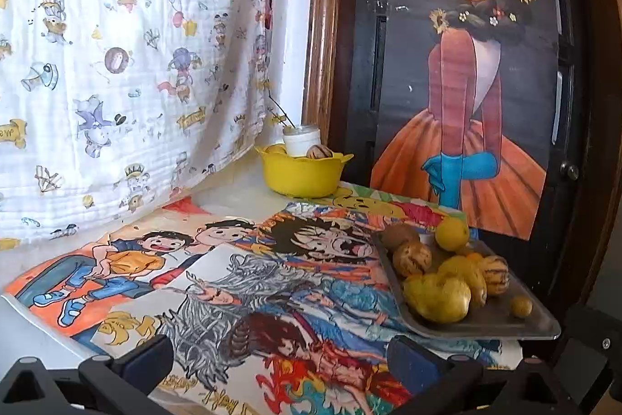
Q1. If the image were rotated a full 360 degrees, which side would the larger yellow fruit @ [452, 233] be on, right or left?
1: right
2: left
A1. 1

Q2. If the striped melon-like fruit @ [495, 270] slid steadily rightward across the picture while the white jar @ [301, 139] stayed put, would their side-to-side gap shrink at first?
1: yes
2: no
A2. 2

Q3. If both were the same real size, which would look smaller in the photo: the brown fruit @ [412, 259] or the white jar @ [301, 139]?
1: the brown fruit
2: the white jar
A3. 2

Q4. Leave the rightmost of the two items and take the other. Which one gets taken, the striped melon-like fruit @ [495, 270] or the white jar @ [301, 139]?
1: the white jar
2: the striped melon-like fruit
A4. 1

